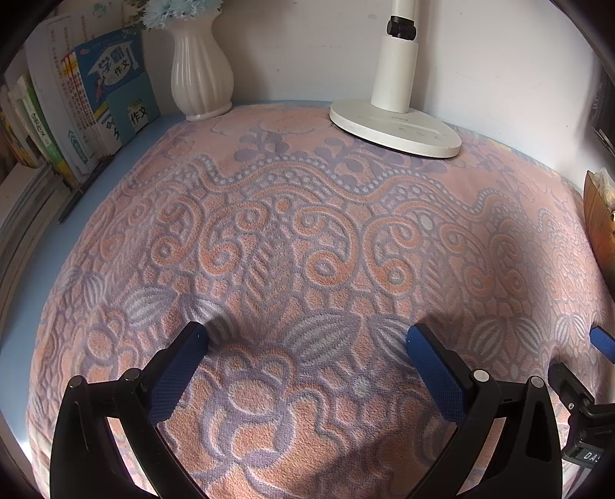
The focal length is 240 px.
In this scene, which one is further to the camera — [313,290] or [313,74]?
[313,74]

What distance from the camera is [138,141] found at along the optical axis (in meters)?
0.269

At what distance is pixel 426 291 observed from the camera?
0.116m

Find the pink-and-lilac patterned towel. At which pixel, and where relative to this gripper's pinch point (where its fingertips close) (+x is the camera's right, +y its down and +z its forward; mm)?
(308,230), offset (2, -50, 7)

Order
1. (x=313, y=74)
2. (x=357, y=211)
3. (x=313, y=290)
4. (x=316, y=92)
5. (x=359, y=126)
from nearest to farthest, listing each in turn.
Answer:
(x=313, y=290) → (x=357, y=211) → (x=359, y=126) → (x=313, y=74) → (x=316, y=92)

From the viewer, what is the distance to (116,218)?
5.68 inches

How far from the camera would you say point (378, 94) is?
22.4 cm

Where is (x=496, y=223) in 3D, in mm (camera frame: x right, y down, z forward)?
(156, -27, 145)

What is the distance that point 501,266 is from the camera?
123mm

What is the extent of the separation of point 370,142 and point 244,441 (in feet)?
0.782

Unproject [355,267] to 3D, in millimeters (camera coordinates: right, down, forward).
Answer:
(27, 5, 124)

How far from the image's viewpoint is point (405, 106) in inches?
8.93

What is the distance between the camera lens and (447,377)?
65mm

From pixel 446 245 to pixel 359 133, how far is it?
0.414 feet

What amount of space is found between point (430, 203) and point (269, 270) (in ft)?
0.410

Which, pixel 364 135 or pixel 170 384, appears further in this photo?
pixel 364 135

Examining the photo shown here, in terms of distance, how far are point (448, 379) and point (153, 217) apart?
0.628ft

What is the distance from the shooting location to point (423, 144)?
0.174m
